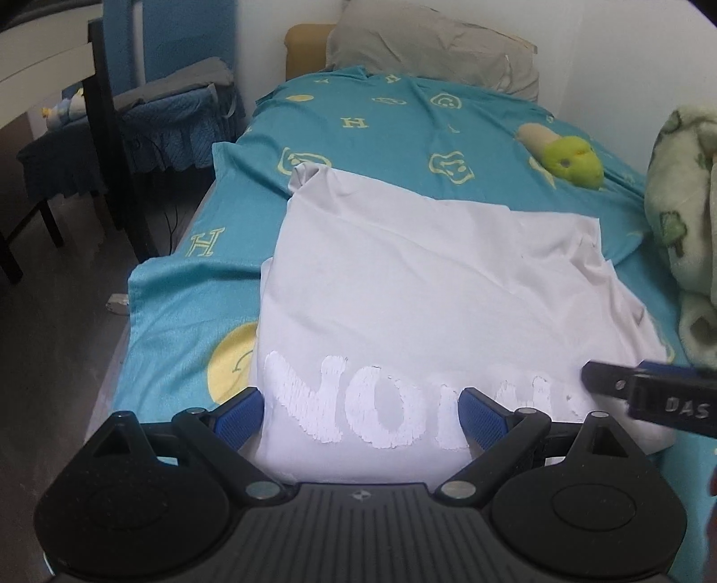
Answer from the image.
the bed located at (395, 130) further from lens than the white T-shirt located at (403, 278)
Yes
